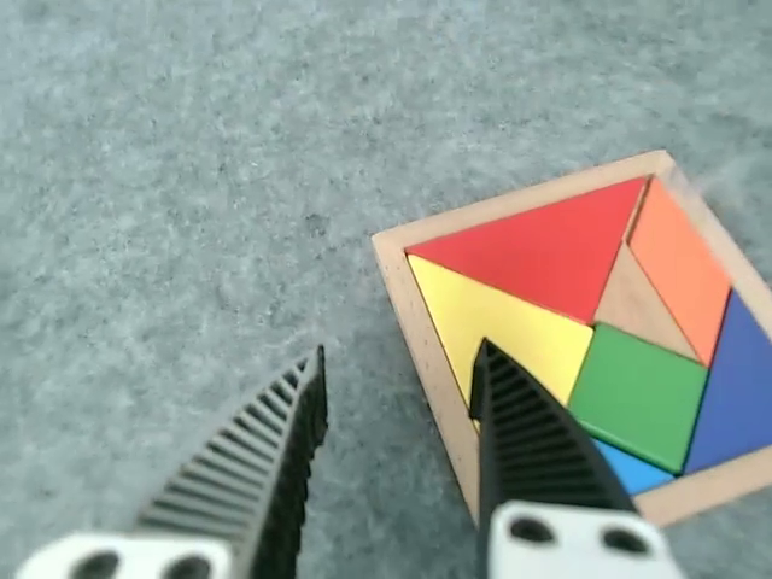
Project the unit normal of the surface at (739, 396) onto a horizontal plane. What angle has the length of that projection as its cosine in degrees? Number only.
89
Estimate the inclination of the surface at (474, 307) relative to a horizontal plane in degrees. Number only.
1
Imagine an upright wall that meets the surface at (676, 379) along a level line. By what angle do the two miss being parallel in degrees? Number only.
90
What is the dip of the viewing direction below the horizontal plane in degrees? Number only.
62
